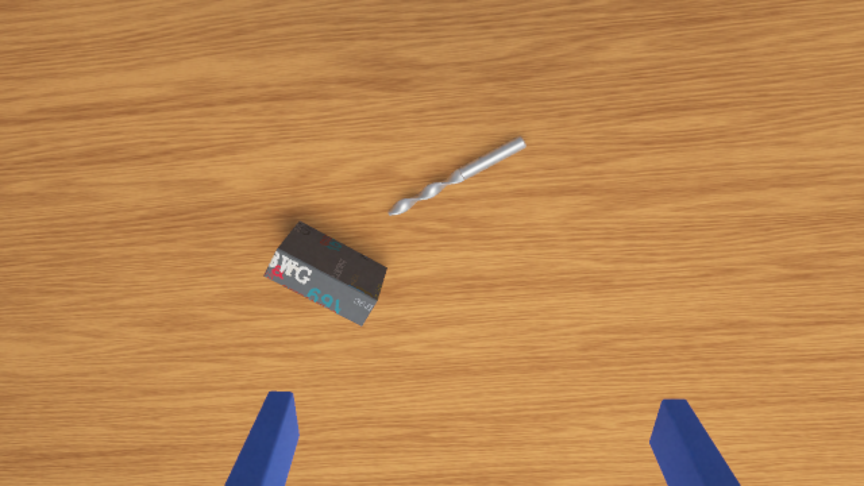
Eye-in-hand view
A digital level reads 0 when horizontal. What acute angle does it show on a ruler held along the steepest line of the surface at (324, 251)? approximately 90°
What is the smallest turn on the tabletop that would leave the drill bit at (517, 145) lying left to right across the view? approximately 30°
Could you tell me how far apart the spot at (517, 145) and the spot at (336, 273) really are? approximately 146mm
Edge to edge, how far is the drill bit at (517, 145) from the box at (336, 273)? approximately 39mm
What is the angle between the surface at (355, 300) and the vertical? approximately 89°
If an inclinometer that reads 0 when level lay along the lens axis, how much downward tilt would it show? approximately 67°
